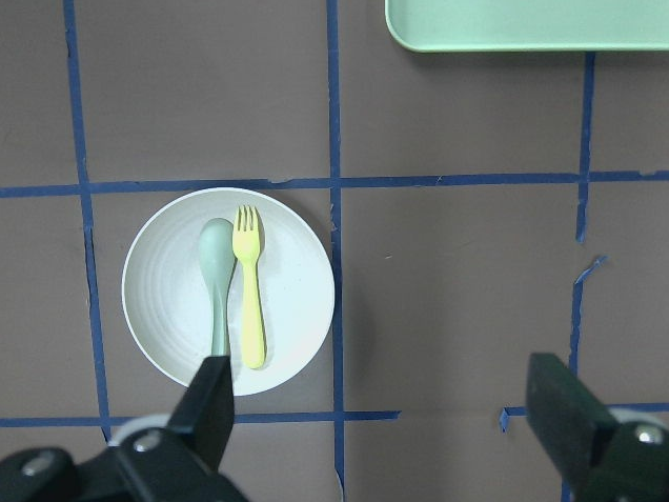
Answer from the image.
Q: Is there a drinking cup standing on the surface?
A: No, none is visible.
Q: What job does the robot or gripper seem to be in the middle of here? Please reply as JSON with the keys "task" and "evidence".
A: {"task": "possibly handling or sorting tableware", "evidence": "the gripper is above a surface with a dish holding utensils, and part of a tray or bin is at the top edge"}
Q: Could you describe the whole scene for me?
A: A gripper's dark fingers reach in from the bottom corners over a grey-brown surface marked with a grid of blue tape. On the left is a round white dish holding a pale green spoon and a pale yellow fork. Part of a mint-green tray or bin shows at the top right.
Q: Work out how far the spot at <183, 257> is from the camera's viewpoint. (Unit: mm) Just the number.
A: 481
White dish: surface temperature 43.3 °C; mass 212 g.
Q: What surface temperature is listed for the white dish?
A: 43.3 °C
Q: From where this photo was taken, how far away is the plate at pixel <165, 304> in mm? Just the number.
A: 483
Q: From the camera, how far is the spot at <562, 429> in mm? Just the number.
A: 120
